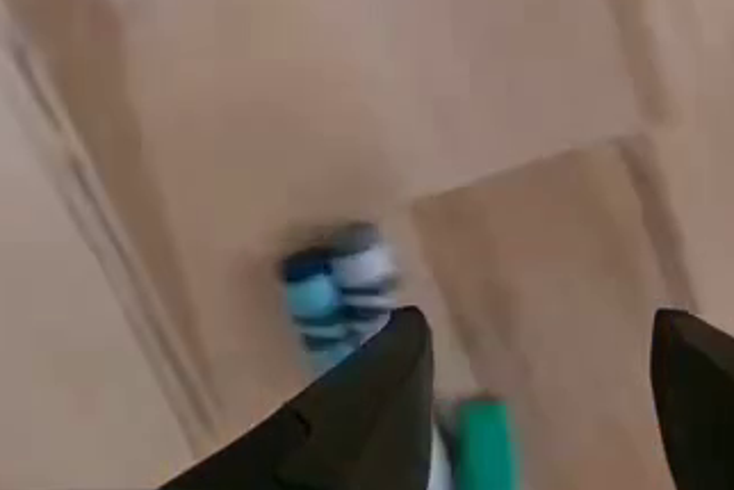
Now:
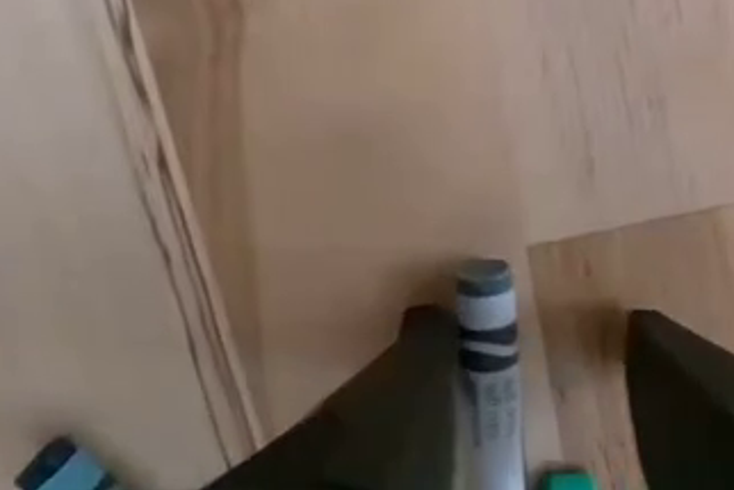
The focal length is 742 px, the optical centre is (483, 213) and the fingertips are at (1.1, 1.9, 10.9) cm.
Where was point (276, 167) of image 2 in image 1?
[176, 162]
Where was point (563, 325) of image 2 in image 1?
[455, 270]
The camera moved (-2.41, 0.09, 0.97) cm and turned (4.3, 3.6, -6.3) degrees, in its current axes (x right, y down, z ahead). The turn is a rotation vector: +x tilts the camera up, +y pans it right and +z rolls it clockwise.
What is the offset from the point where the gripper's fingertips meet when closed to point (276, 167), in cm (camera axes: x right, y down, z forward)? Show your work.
Same point in image 1: (176, 162)
Lens distortion: small
Corrected for the turn = (176, 162) rotated by (-4.3, -3.6, 6.3) degrees = (126, 180)
Parallax in x = 126 - 276 = -150 px
Pixels from centre = 126 - 483 = -357 px
Depth = (focal length * move right - pixels from centre * move ahead) / parallax = (742 * (-2.41) - (-357) * 0.97) / (-150) = (-1788.22 - (-346.29)) / (-150) = -1441.93 / (-150) = 9.6 cm
Right of the camera = (x - centre x) * depth / focal length = (276 - 483) * 9.6 / 742 = -2.7 cm
Down from the camera = (y - centre y) * depth / focal length = (167 - 213) * 9.6 / 742 = -0.6 cm
From the fingertips = (right, down, depth) - fingertips = (-2.7, -0.6, 9.6) - (1.1, 1.9, 10.9) = (-3.8, -2.5, -1.3) cm
Between the fingers? no
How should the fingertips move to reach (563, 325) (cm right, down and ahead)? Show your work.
Same point in image 1: (455, 270)
Lens distortion: small
Corrected for the turn = (455, 270) rotated by (-4.3, -3.6, 6.3) degrees = (399, 321)
Parallax in x = 399 - 563 = -164 px
Pixels from centre = 399 - 483 = -84 px
Depth = (focal length * move right - pixels from centre * move ahead) / parallax = (742 * (-2.41) - (-84) * 0.97) / (-164) = (-1788.22 - (-81.48)) / (-164) = -1706.74 / (-164) = 10.4 cm
Right of the camera = (x - centre x) * depth / focal length = (563 - 483) * 10.4 / 742 = 1.1 cm
Down from the camera = (y - centre y) * depth / focal length = (325 - 213) * 10.4 / 742 = 1.6 cm
From the fingertips = (right, down, depth) - fingertips = (1.1, 1.6, 10.4) - (1.1, 1.9, 10.9) = (0.0, -0.3, -0.5) cm
Between the fingers? yes
